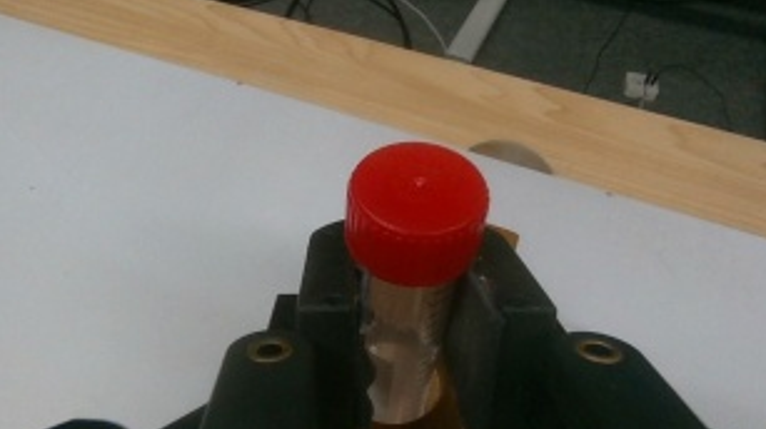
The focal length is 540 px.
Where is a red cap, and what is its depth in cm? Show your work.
Location: (417, 208)
Edge pixels: (401, 282), (428, 145)
Apparent size = sqrt((428 - 401)^2 + (282 - 145)^2) = 140 px
Real size ≈ 1.8 cm
Depth = focal length * real size / apparent size = 540 * 1.8 / 140 = 6.9 cm
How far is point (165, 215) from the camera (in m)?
0.245
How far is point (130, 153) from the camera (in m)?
0.268
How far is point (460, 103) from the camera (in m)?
0.325
